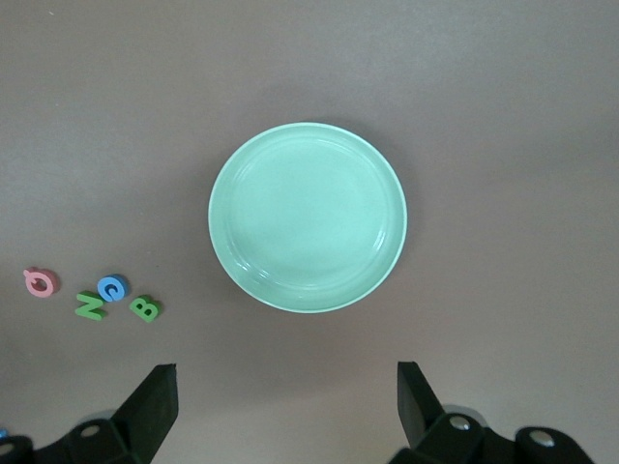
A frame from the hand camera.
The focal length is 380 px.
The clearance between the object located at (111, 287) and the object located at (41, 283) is 2.0 inches.
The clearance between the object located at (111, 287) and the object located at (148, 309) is 0.4 inches.
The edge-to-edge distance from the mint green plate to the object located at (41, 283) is 8.2 inches.
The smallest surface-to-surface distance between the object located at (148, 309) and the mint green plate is 4.3 inches.
